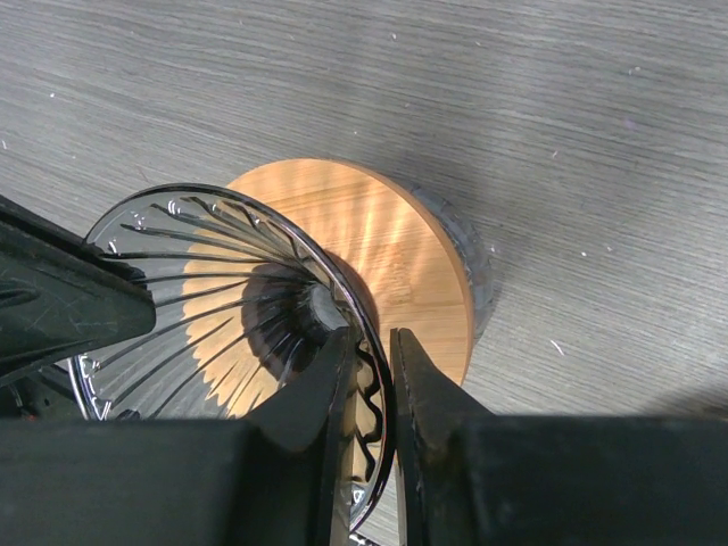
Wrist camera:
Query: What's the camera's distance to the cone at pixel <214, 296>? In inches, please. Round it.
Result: 7 inches
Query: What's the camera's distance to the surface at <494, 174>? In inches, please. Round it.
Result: 10 inches
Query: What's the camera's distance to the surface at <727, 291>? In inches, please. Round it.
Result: 9 inches
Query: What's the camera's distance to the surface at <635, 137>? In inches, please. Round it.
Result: 9 inches
